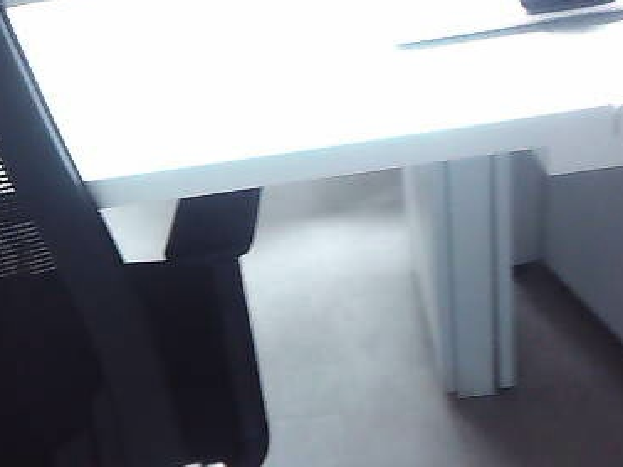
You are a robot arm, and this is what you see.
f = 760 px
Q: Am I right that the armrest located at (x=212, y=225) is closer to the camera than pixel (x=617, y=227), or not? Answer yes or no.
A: Yes
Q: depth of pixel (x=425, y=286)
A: Depth: 1.42 metres.
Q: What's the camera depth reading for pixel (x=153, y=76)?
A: The depth is 0.70 metres.
